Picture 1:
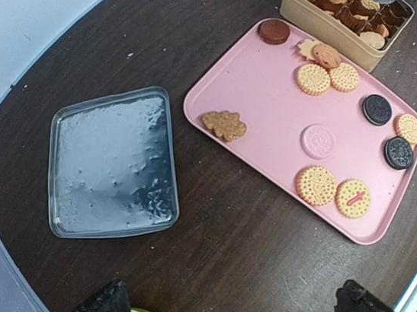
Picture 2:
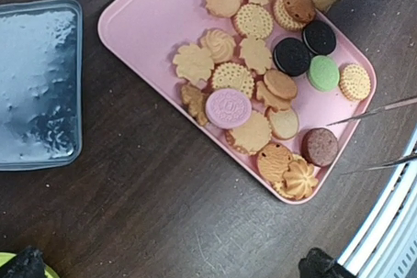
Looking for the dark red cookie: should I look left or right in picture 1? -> Right.
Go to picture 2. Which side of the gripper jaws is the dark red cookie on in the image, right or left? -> Right.
